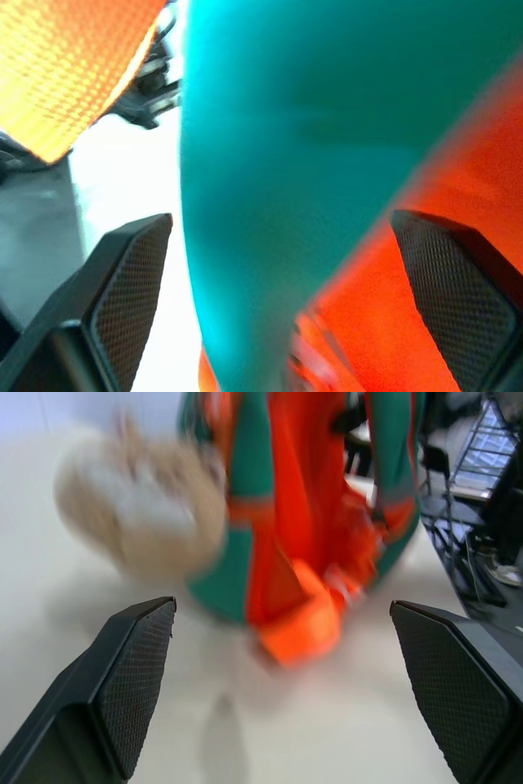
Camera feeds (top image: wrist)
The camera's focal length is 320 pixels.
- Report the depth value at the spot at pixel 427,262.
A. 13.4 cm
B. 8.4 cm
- B
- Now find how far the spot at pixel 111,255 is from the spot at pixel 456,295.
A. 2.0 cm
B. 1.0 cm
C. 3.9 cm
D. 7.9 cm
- D
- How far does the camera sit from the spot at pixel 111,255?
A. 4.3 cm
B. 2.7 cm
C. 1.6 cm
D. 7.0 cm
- D
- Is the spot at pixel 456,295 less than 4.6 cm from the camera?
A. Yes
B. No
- B
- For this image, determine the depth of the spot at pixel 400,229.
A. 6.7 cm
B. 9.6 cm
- B
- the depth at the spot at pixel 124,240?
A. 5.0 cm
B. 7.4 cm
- B
